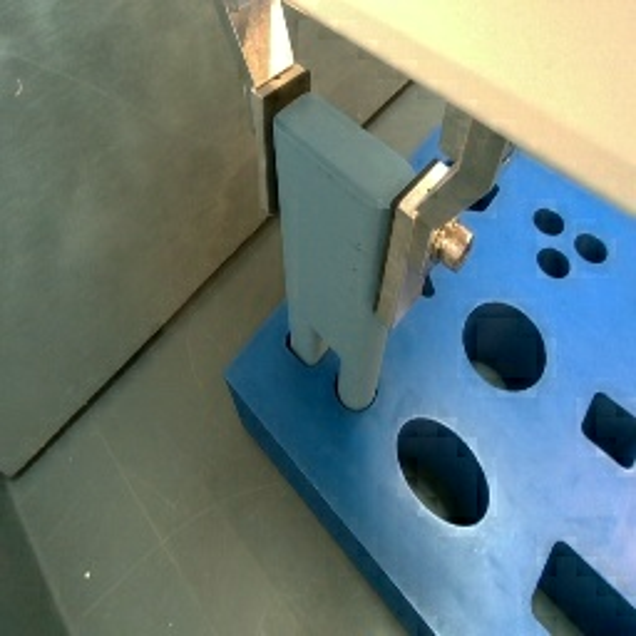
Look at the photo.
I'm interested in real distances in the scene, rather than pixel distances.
Distance (point column 490, row 334, point column 249, row 520): 16.4 cm
pixel of the blue block: column 473, row 535
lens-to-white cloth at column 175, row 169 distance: can't see any white cloth
